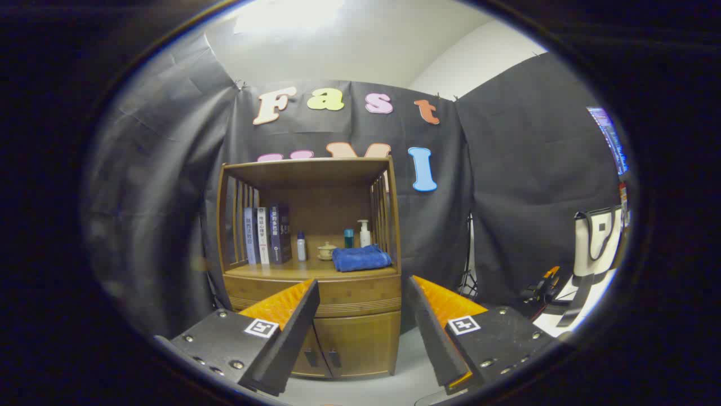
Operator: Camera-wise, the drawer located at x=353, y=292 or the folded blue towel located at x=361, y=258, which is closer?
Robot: drawer
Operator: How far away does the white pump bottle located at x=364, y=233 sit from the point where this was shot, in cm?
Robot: 79.5
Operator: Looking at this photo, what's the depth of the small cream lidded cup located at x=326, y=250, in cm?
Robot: 73.2
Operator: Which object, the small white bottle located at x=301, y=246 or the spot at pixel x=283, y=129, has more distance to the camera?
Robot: spot at pixel x=283, y=129
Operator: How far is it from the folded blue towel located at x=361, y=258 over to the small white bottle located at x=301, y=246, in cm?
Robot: 31.4
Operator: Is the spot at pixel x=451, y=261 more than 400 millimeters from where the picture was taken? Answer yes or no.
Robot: Yes.
